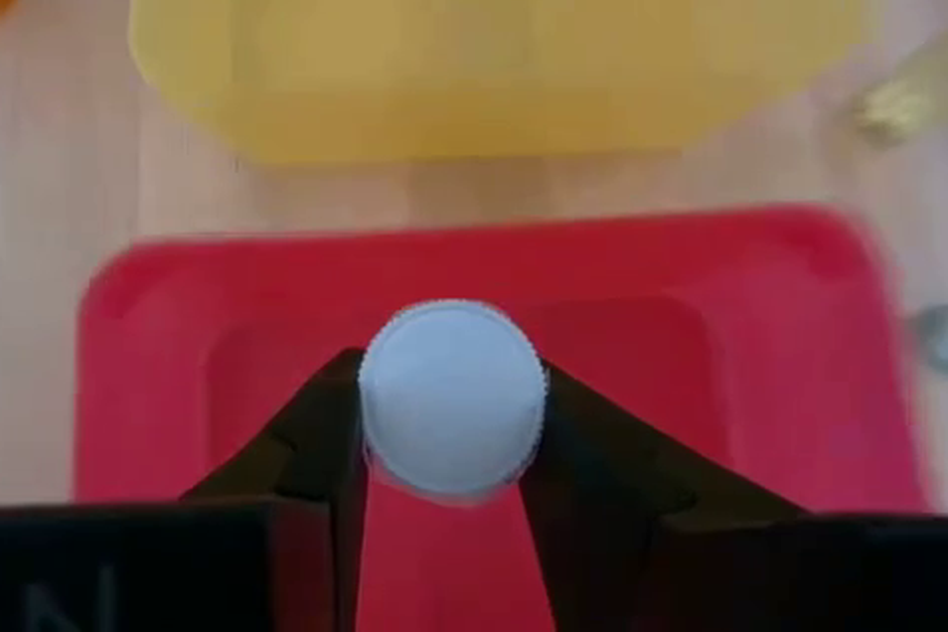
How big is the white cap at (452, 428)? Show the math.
Physical size ~ 2.7 cm
Opposite edges: (452, 301), (452, 499)
Size in the image = 499 - 301 = 198 px
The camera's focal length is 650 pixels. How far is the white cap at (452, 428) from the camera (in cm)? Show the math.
Depth = focal length * physical size / size in the image = 650 * 2.7 / 198 = 8.9 cm
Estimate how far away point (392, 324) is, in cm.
9.0
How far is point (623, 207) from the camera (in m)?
0.218
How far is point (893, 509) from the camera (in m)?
0.139
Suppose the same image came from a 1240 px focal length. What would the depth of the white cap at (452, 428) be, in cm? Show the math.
Depth = focal length * physical size / size in the image = 1240 * 2.7 / 198 = 16.9 cm
